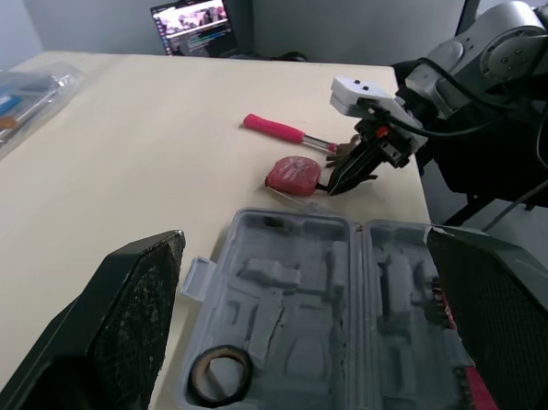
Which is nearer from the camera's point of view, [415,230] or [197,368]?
[197,368]

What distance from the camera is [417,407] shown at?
0.768 feet

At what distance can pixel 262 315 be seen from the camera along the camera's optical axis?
280mm

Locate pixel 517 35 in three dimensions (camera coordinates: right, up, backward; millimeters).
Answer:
(197, 138, -290)

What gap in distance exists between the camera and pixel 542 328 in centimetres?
5.9

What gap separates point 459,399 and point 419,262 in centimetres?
11.4

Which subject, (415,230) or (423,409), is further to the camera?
(415,230)

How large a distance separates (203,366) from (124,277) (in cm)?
20.5

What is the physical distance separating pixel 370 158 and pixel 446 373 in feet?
0.686

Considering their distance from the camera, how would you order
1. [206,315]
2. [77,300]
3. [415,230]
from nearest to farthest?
[77,300]
[206,315]
[415,230]

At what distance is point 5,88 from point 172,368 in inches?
21.05

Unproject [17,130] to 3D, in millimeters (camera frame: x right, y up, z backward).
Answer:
(-346, 101, -486)

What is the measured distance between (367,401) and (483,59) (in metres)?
0.290

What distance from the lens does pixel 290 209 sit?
384 mm

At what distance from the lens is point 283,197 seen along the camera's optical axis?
399 mm

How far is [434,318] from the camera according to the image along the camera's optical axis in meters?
0.282

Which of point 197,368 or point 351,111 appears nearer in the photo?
point 197,368

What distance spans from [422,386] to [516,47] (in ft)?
0.909

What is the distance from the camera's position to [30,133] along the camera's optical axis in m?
0.509

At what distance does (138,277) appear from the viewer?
0.231 feet

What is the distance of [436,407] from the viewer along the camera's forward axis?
9.25 inches

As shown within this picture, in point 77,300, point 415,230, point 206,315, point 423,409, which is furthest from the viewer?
point 415,230

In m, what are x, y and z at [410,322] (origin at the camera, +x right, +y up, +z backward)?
(0.106, -0.090, -0.278)
